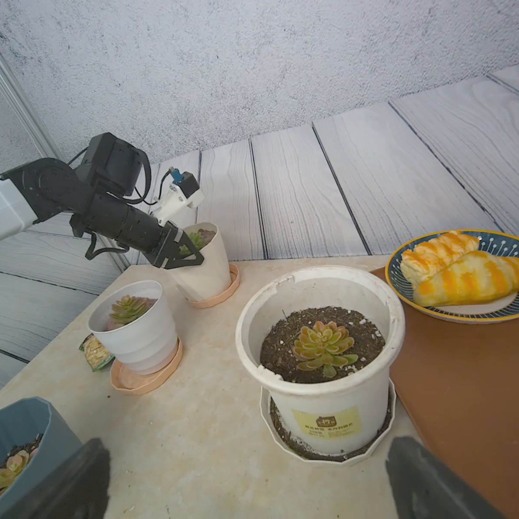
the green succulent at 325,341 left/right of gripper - right
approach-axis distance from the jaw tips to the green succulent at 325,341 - 6.9 inches
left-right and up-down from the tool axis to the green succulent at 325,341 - right: 2.9 inches and down: 3.9 inches
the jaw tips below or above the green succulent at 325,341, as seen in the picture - below
